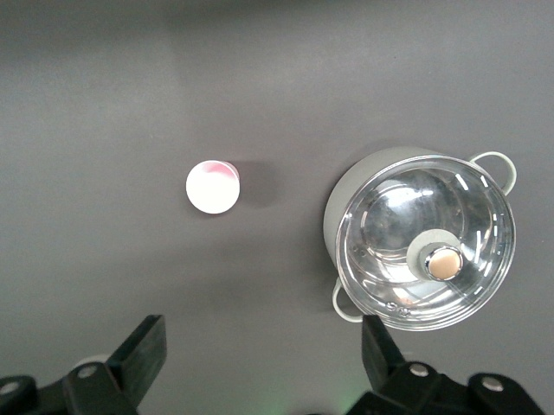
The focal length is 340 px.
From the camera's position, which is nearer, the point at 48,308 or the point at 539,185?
the point at 539,185

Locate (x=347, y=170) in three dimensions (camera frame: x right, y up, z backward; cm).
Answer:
(11.3, 6.3, -55.7)

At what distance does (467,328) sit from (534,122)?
1.252ft

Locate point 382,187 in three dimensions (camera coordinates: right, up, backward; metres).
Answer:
(0.159, 0.033, -0.516)

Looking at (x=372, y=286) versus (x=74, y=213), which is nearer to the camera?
(x=372, y=286)

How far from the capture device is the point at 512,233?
17.67 inches

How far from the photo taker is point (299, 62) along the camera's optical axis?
20.41 inches

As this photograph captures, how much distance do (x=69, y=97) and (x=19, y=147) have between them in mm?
123

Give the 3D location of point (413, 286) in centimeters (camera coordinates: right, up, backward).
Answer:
(20.2, -11.7, -50.2)

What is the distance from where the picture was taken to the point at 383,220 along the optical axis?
53.7cm

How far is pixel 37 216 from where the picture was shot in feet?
1.882

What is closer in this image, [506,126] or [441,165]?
[441,165]

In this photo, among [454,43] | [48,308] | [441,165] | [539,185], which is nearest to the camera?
[441,165]

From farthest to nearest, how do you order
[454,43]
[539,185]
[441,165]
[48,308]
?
1. [48,308]
2. [539,185]
3. [454,43]
4. [441,165]

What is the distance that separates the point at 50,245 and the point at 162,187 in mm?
231

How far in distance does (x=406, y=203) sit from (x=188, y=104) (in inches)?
14.94

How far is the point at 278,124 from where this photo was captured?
540mm

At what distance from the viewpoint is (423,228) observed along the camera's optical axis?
0.536 meters

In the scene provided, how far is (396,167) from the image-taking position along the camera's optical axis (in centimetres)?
43.0

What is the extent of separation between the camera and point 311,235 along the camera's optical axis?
1.913 feet

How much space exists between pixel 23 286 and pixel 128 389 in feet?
2.108

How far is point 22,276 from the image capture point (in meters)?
0.599

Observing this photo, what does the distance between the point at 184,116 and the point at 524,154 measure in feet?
1.841
